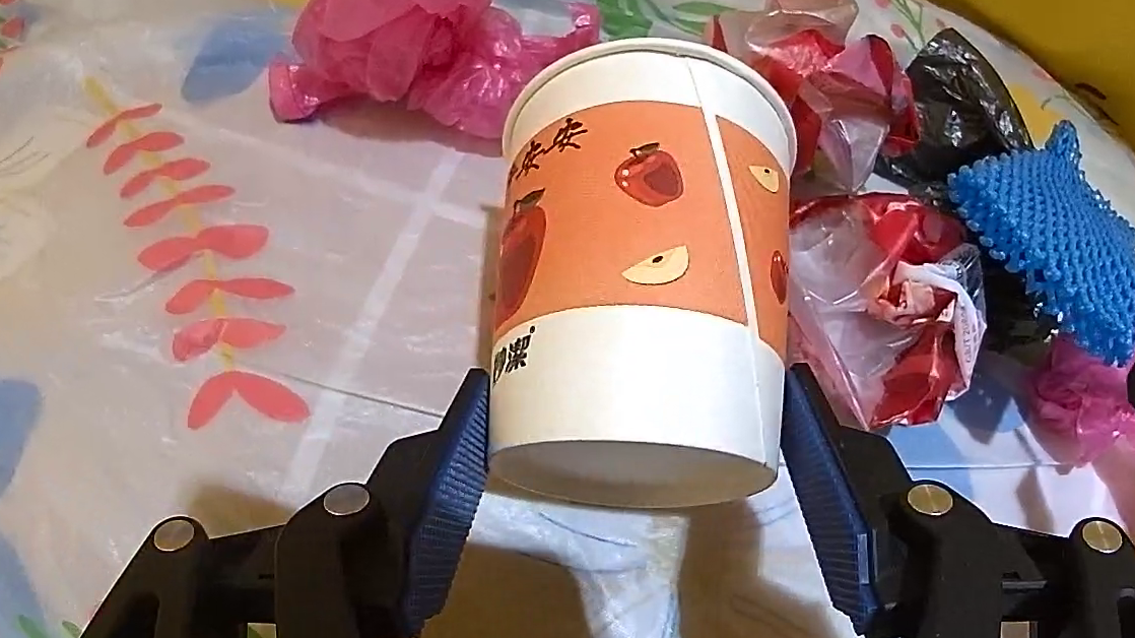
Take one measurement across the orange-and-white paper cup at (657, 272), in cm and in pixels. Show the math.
Physical size ≈ 5.4 cm
Opposite edges: (498, 264), (786, 280)
Apparent size = sqrt((786 - 498)^2 + (280 - 264)^2) = 288 px
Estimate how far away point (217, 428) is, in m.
0.11
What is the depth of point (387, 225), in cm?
15.8
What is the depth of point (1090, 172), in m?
0.34
